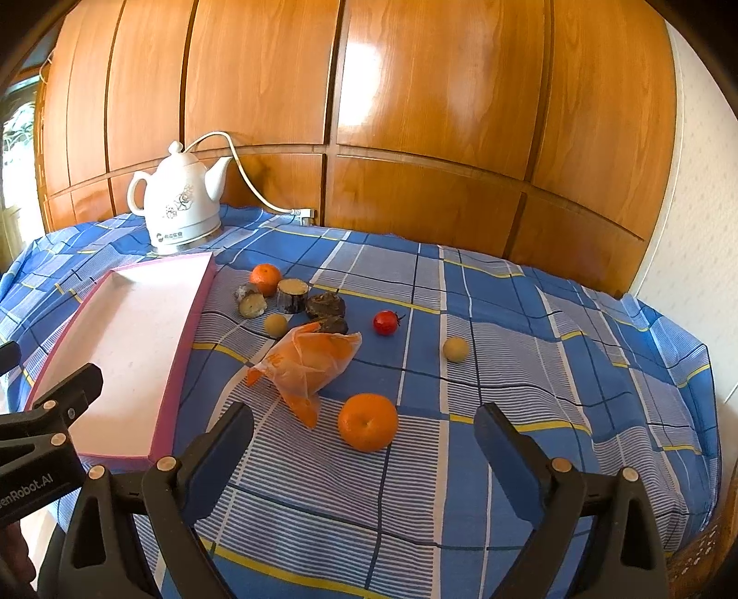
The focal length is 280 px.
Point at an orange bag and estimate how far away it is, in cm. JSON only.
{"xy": [306, 358], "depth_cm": 19.9}
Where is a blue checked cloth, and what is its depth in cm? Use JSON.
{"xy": [598, 377], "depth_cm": 24.8}
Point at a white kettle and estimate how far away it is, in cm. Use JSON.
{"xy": [183, 194], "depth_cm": 36.3}
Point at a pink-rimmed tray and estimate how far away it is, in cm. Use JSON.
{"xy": [134, 325], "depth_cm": 25.3}
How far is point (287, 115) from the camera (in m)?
0.429
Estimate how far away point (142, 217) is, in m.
0.571
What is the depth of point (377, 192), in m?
0.503
